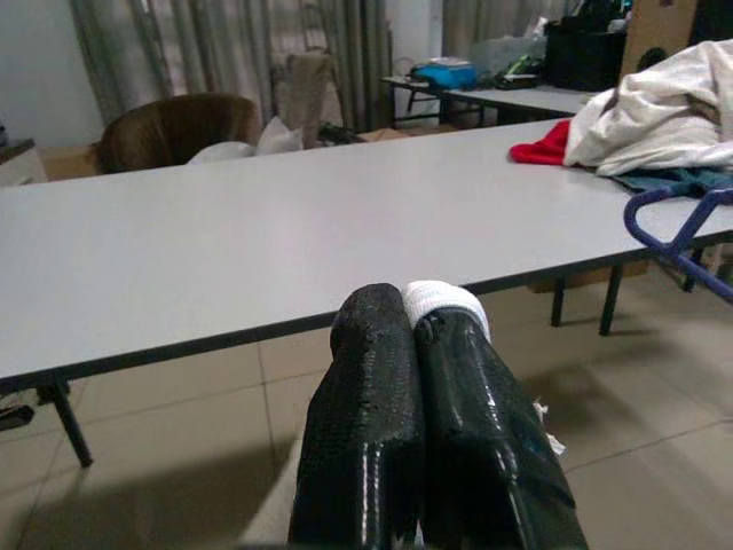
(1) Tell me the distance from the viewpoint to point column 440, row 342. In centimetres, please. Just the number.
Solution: 7.2
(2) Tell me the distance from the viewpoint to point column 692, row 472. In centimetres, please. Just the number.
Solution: 92.9
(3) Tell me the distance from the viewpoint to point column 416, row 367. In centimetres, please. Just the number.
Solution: 7.0
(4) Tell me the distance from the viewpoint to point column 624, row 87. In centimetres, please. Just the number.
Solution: 65.0
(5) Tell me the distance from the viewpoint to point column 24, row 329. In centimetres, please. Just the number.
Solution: 39.4
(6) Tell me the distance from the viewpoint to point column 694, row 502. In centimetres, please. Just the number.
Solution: 87.4
